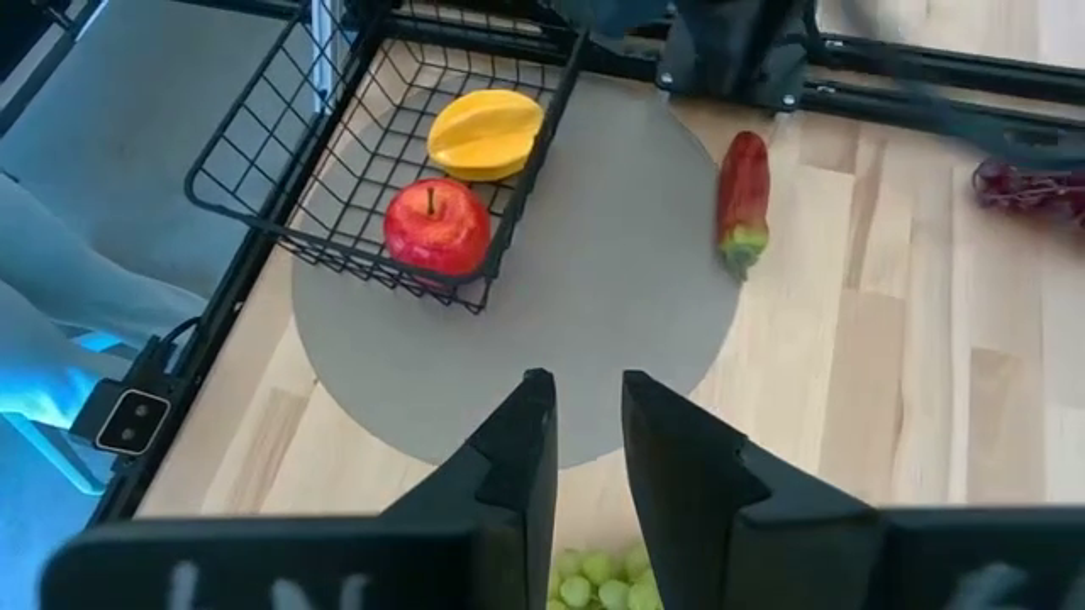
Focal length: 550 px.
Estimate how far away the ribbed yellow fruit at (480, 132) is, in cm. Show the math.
Physical span ≈ 8.2 cm
Opposite edges: (438, 115), (529, 152)
Span in pixels = √((529 − 438)² + (152 − 115)²) = 98 px
Distance = focal length × physical span / span in pixels = 550 × 8.2 / 98 = 46.0 cm
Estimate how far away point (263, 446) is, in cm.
41.8
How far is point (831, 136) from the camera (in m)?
0.481
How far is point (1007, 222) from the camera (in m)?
0.437
